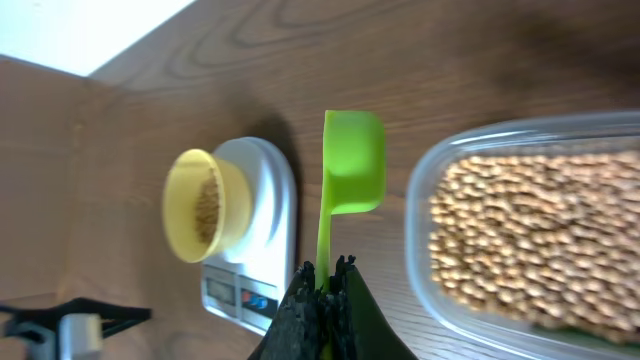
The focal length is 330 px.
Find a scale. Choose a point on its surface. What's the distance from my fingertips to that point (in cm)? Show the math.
Where the fingertips would meet: at (316, 297), depth ~ 9.5 cm
Scale: at (247, 273), depth ~ 36.9 cm
Forward = object depth - fingertip depth = 36.9 - 9.5 = 27.4 cm
Right of the fingertips ~ -7.9 cm
Down from the fingertips ~ 7.4 cm
Distance = sqrt(forward**2 + right**2 + down**2) = sqrt(27.4**2 + (-7.9)**2 + 7.4**2) = 29.5 cm
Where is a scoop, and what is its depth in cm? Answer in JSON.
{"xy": [354, 169], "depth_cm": 11.3}
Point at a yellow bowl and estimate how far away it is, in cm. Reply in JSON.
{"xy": [196, 165], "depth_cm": 37.0}
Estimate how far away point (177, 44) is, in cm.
57.5
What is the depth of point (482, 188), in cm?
19.5
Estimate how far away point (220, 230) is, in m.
0.305
